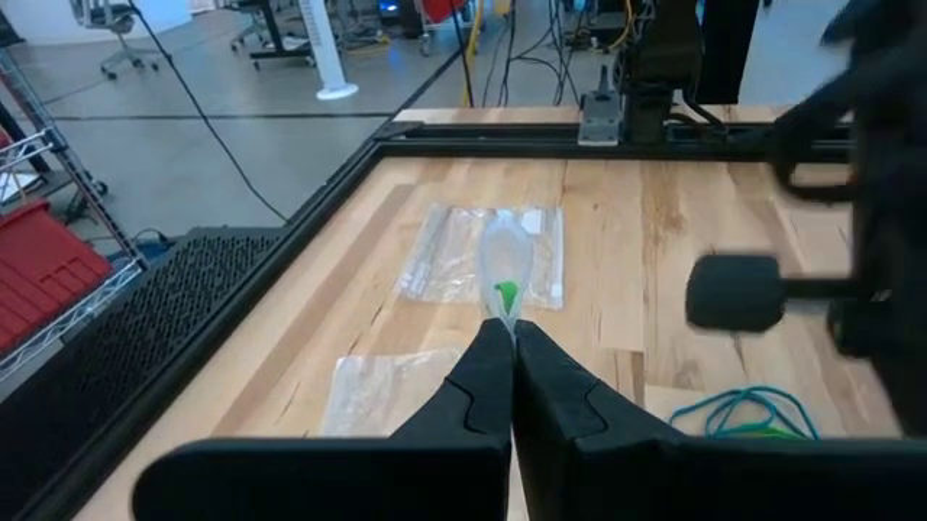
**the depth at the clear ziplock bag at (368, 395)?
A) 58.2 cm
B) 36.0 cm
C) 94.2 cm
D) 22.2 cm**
B) 36.0 cm

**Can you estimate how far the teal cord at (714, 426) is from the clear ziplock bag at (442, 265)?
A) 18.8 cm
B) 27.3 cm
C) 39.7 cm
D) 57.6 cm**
B) 27.3 cm

